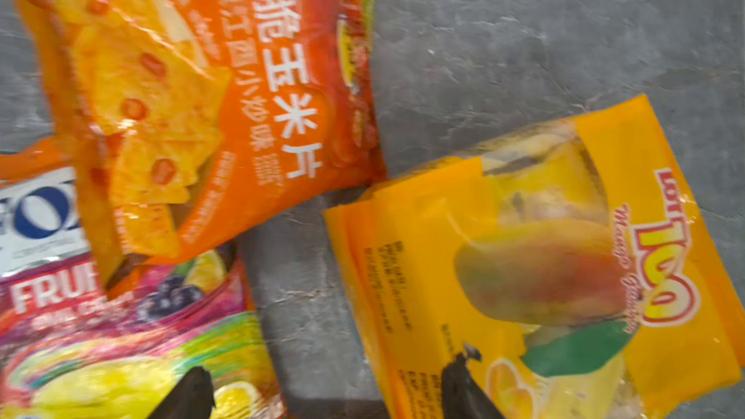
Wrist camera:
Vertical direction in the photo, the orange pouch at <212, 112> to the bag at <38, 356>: down.
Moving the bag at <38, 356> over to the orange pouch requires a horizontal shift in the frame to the right.
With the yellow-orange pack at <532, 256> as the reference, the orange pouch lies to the left in the picture.
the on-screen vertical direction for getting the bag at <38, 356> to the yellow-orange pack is up
